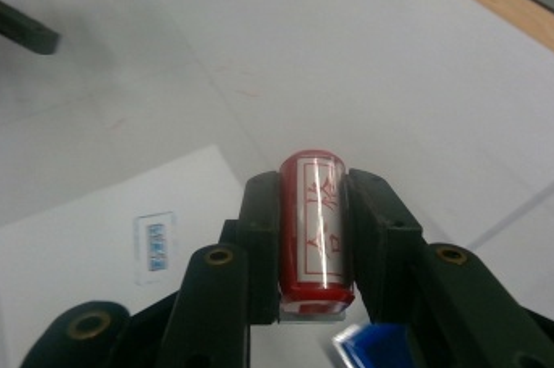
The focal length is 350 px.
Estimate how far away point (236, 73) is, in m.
0.30
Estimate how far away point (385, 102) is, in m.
0.28
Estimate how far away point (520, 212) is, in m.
0.23
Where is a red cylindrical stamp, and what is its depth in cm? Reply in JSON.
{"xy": [314, 257], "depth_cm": 8.5}
